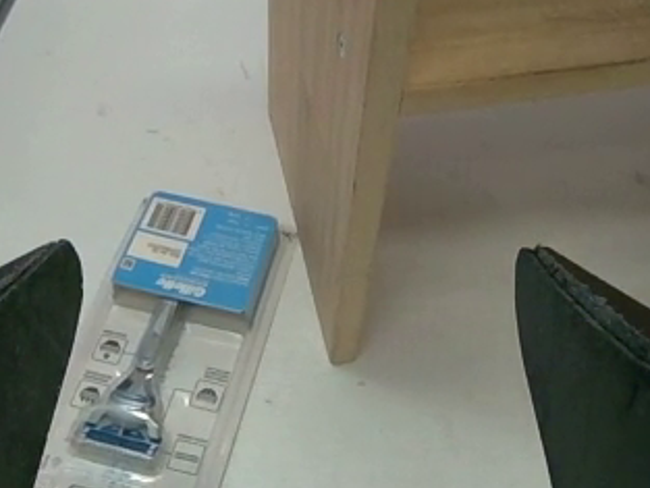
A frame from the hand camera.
Point 551,318 and point 615,221: which of them is farther from the lens?
=> Point 615,221
What distance is there between point 430,372 and point 615,221? Round it. Say it as you would aloud.
=> Seventeen centimetres
what depth is point 19,393 at
Round it. Say it as you would aloud.
=> Twelve centimetres
